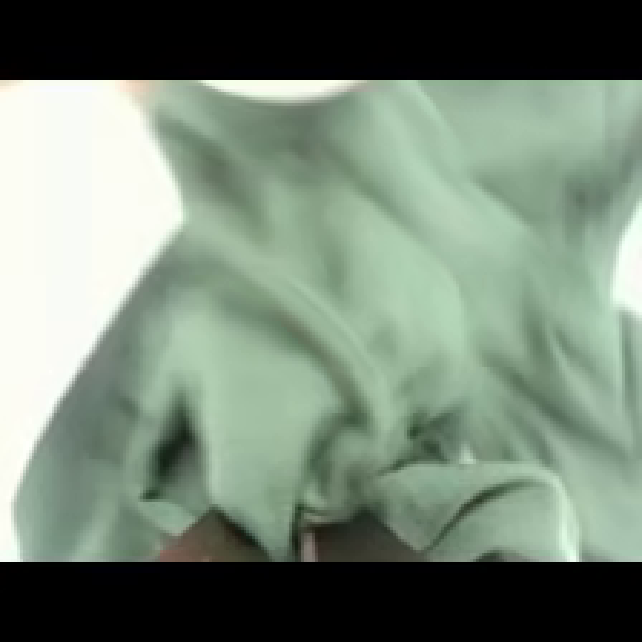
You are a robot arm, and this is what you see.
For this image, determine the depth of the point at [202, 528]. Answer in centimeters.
14.6 centimetres
